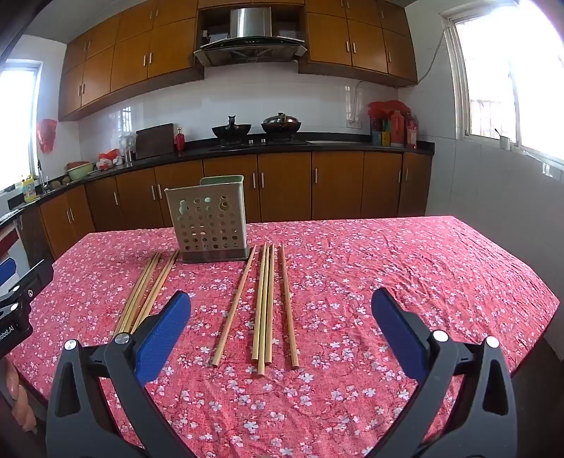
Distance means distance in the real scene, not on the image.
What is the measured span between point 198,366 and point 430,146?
85.80 inches

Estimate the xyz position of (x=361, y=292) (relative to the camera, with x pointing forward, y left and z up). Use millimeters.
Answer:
(297, -118, -94)

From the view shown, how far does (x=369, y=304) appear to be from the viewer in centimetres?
27.1

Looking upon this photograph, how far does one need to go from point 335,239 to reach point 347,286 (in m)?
0.164

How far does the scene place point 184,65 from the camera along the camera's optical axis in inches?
47.87

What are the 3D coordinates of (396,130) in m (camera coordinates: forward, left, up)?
(1.638, -1.042, 0.892)

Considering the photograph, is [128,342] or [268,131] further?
[268,131]

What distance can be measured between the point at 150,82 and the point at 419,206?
2677 mm

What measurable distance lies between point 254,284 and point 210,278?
2.97 inches

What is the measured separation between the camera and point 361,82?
1765 millimetres

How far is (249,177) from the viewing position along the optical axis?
1.474 meters

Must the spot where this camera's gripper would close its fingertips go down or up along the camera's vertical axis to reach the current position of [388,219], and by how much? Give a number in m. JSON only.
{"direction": "up", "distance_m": 0.064}

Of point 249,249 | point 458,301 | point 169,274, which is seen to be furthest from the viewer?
point 249,249

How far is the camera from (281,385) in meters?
0.174

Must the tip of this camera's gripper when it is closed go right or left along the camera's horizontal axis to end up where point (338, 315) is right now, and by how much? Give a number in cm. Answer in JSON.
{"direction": "right", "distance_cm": 7.3}

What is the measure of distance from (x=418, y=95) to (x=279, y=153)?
5.196 feet

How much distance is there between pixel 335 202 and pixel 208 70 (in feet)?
5.553

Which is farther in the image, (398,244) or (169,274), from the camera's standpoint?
(398,244)

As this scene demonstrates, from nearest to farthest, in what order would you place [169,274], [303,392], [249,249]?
[303,392]
[169,274]
[249,249]

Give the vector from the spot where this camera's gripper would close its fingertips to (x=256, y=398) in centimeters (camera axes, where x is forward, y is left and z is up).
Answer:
(3.1, 2.5, -12.4)

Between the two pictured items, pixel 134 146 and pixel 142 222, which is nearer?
pixel 142 222

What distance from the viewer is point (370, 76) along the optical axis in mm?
1570

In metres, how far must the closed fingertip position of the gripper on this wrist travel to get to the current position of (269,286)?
0.193

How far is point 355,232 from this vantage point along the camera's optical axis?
48.6 cm

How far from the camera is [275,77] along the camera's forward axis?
1.679 m

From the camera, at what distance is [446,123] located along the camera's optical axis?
51.14 inches

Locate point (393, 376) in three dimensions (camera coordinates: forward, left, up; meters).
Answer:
(0.166, -0.116, -0.155)
